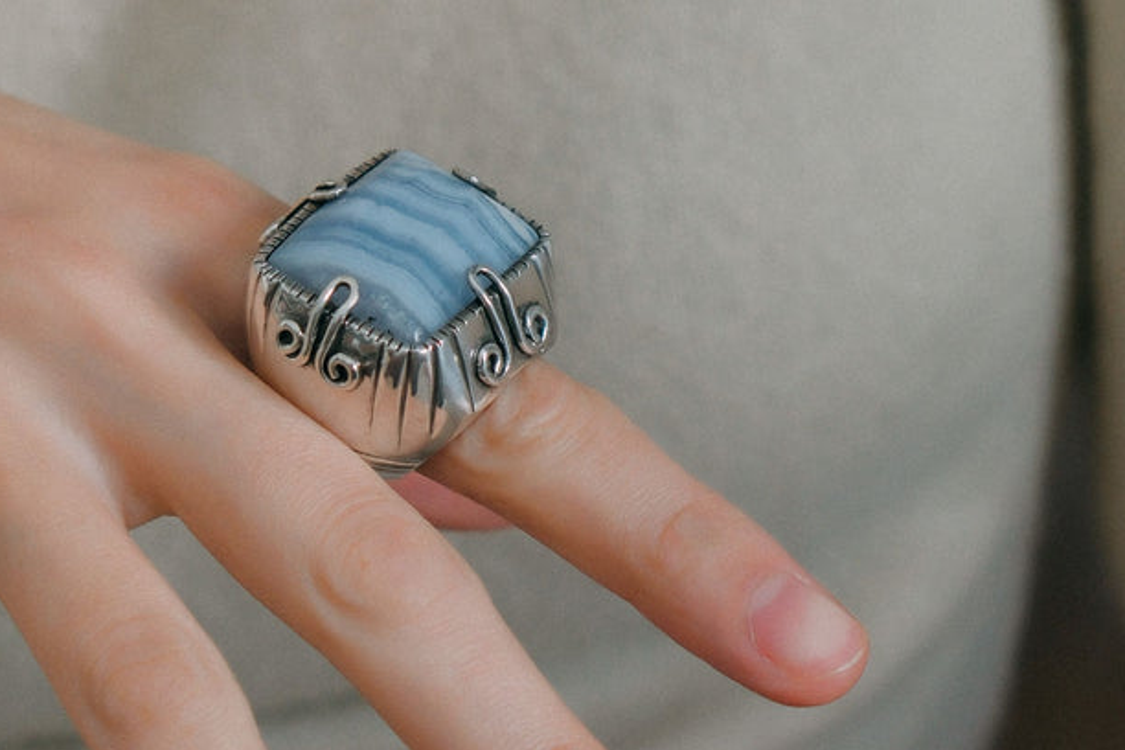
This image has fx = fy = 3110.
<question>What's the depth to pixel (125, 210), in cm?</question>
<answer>The camera is 27.5cm from pixel (125, 210).</answer>
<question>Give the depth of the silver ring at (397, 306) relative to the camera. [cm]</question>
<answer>25.7cm.</answer>
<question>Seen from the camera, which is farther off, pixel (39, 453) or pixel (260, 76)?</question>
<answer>Pixel (260, 76) is further away.</answer>
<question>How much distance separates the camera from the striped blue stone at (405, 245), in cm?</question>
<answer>Depth: 26.5cm.</answer>
